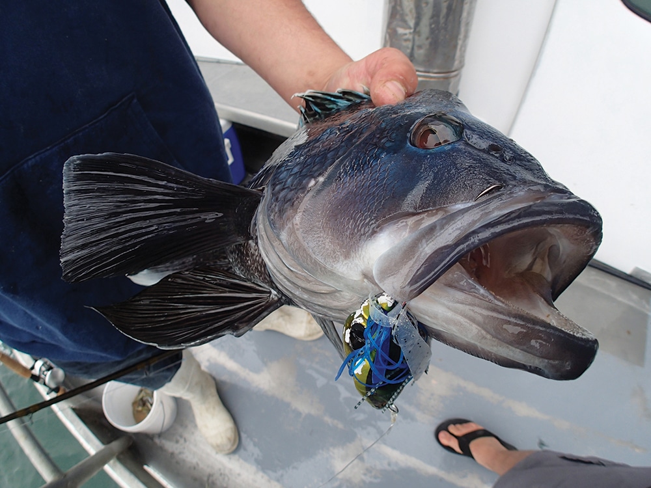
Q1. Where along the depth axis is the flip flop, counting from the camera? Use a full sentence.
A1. Relative to the camera, the flip flop sits at a depth of 99.2 cm.

